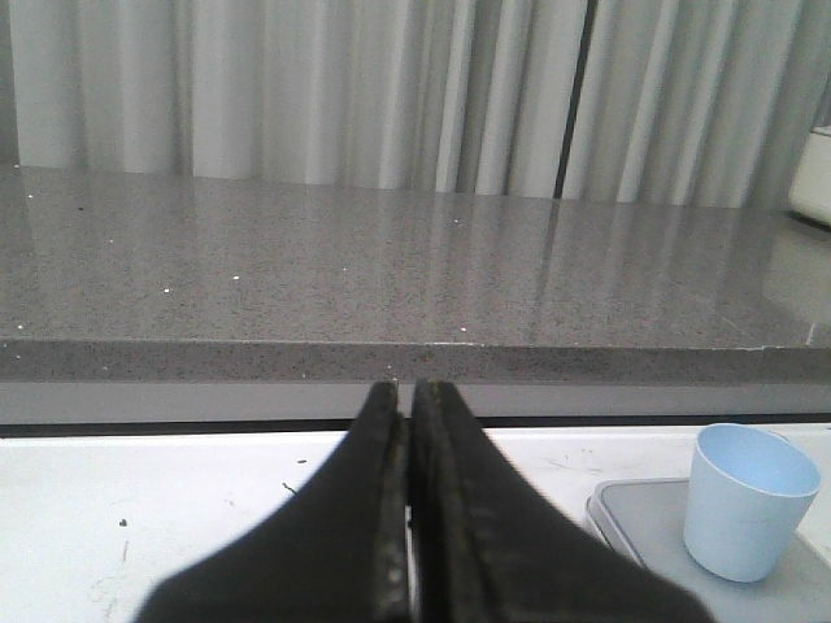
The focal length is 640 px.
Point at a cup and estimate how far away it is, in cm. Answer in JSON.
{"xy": [769, 467], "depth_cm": 43.7}
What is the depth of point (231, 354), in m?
0.57
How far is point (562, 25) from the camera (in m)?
1.14
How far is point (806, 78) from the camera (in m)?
1.26
